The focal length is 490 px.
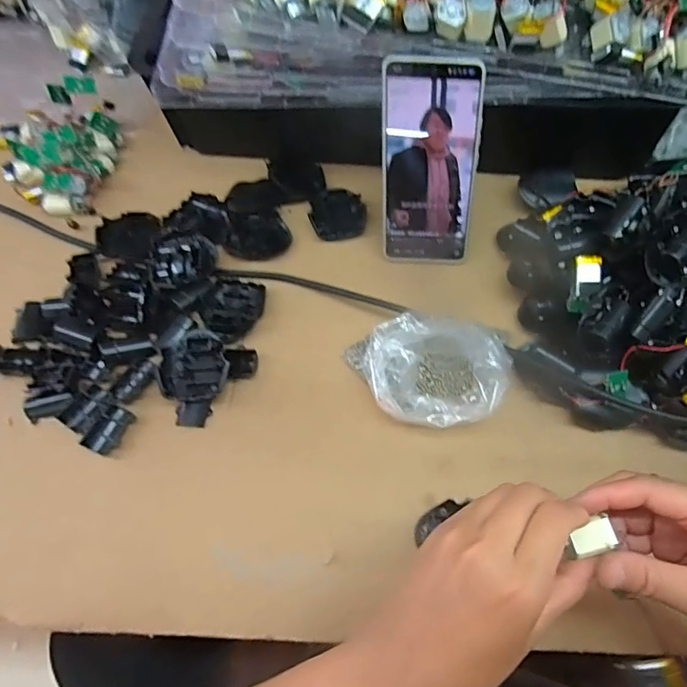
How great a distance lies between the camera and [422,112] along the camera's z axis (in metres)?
0.39

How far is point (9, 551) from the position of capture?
0.39 m

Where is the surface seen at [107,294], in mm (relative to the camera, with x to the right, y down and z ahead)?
(-206, -43, 480)

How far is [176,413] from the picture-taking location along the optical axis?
1.387ft

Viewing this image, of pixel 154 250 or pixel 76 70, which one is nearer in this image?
pixel 154 250

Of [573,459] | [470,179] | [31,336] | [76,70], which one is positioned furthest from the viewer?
[76,70]

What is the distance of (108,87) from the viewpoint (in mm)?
607

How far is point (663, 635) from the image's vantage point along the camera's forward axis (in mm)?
301

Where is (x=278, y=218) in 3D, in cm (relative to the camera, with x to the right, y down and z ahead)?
(-5.8, -12.0, 49.4)

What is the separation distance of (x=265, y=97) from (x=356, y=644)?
0.40 m

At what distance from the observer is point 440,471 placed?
37.6 centimetres

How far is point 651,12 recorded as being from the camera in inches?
13.04

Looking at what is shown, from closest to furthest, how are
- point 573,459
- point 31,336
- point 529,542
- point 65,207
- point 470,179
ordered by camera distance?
point 529,542
point 573,459
point 470,179
point 31,336
point 65,207

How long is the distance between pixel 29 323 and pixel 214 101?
0.25m

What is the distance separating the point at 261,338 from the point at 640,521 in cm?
32.1

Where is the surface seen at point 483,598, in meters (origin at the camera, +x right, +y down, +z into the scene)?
(0.063, 0.114, 0.208)

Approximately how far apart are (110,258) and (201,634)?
33.2 cm

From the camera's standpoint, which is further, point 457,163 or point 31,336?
point 31,336

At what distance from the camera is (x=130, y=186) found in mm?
531

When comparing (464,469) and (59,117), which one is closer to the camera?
(464,469)

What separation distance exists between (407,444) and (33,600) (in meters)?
0.28

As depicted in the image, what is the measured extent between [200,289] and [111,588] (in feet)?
0.80

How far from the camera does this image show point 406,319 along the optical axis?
1.297 ft
